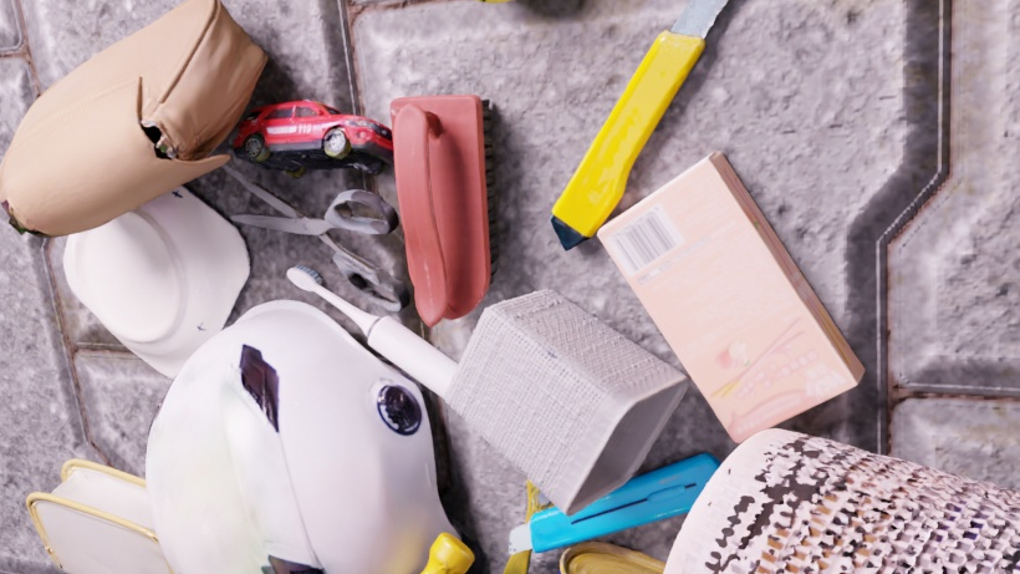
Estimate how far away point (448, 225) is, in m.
0.701
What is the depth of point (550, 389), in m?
0.672
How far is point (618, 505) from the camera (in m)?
0.746
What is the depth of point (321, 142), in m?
0.748
